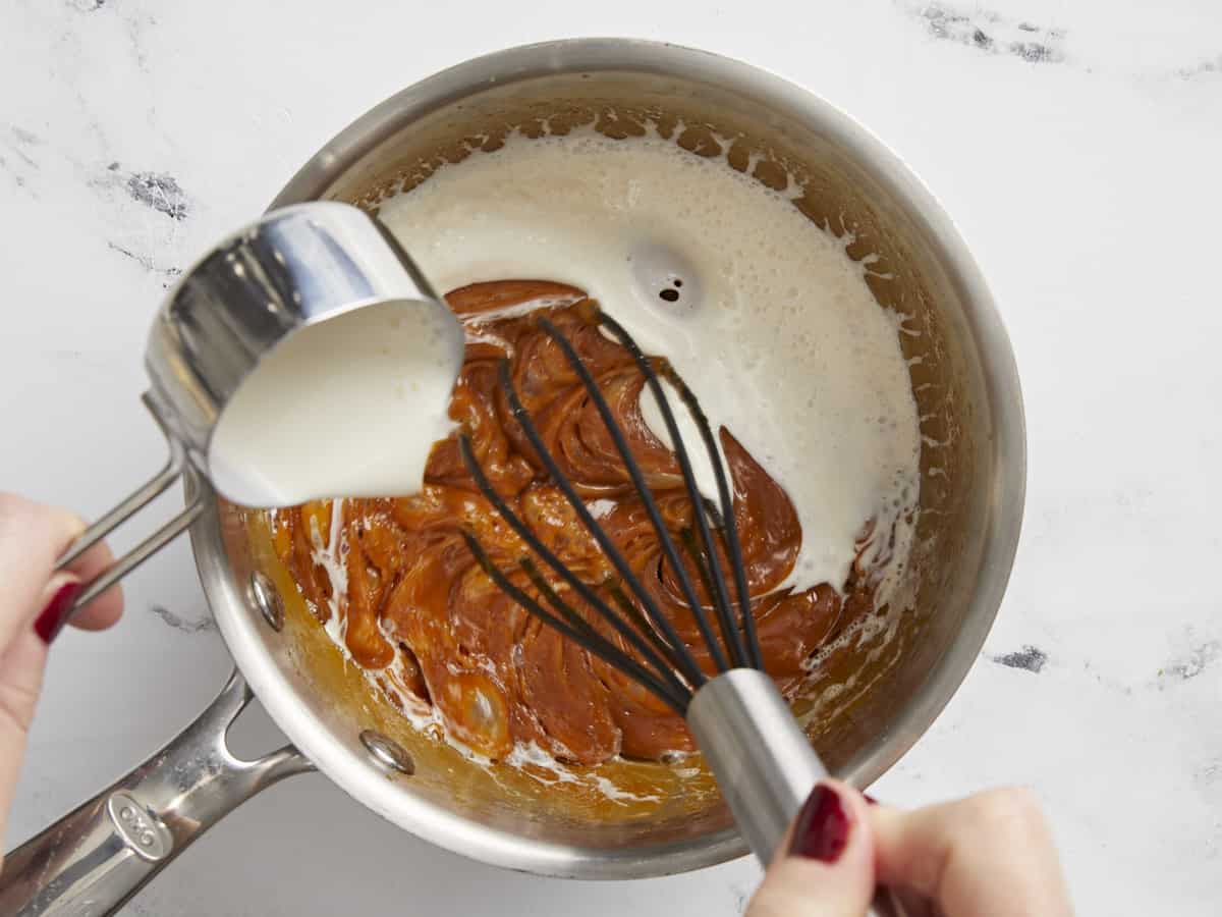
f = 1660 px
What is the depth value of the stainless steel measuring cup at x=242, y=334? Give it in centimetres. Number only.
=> 35.8
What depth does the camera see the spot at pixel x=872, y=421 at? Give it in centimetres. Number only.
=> 47.7
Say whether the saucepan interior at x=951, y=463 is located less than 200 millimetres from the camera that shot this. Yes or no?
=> No
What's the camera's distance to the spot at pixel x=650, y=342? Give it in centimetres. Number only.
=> 48.5
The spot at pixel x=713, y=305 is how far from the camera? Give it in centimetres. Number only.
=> 48.4
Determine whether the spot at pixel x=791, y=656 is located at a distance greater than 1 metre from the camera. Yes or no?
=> No
